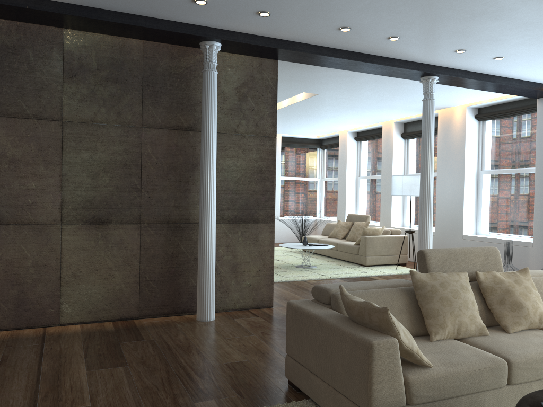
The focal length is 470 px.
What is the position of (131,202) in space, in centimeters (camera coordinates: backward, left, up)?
(-486, 144, 1)

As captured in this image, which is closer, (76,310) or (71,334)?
(71,334)

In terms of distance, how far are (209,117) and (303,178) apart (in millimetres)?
8938

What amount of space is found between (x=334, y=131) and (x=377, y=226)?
9.07 feet

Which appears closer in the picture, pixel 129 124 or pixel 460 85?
pixel 129 124

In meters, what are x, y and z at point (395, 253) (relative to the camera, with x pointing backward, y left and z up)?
(-9.07, -2.39, -0.96)

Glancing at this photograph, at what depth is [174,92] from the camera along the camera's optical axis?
5.01m

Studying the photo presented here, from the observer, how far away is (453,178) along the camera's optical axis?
8.78 meters

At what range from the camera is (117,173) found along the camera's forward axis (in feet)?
15.7

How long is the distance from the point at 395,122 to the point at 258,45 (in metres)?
6.17

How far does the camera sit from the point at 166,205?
16.4ft

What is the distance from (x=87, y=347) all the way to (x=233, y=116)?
279 cm

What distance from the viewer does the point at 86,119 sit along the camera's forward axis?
15.3 feet

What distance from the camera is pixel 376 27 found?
462cm

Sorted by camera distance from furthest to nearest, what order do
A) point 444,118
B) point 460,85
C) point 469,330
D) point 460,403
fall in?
point 444,118 > point 460,85 > point 469,330 > point 460,403

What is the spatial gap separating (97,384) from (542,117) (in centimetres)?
709

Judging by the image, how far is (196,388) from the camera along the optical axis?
10.5 ft

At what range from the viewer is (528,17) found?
4302mm

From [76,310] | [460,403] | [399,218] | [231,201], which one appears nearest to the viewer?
[460,403]

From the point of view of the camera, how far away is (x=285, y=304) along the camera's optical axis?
18.8 ft

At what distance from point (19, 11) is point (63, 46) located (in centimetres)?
50

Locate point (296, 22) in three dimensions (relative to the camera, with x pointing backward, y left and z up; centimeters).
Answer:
(-454, -24, 175)
